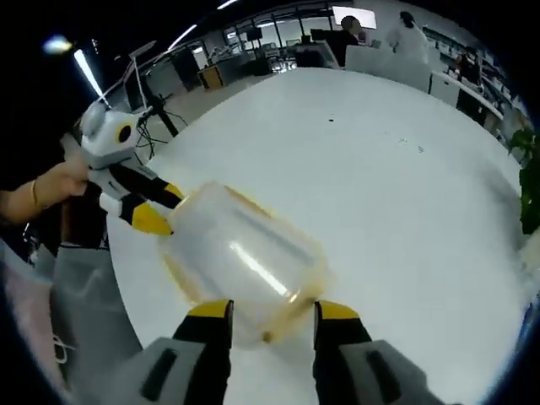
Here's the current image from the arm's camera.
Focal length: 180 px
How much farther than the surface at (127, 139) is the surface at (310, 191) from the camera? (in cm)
9.9 centimeters
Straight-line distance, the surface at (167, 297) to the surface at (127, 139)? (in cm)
23.5 centimeters
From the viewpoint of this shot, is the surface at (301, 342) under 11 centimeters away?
No
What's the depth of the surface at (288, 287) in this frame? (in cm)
16.6 centimeters
